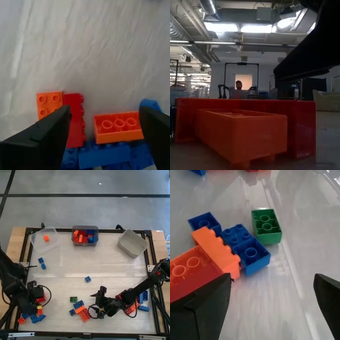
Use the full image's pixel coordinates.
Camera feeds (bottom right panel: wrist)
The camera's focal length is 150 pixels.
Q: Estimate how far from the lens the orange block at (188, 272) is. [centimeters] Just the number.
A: 15.4
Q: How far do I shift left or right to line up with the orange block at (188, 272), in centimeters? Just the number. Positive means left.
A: +8.1
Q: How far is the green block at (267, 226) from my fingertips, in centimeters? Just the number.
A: 10.5
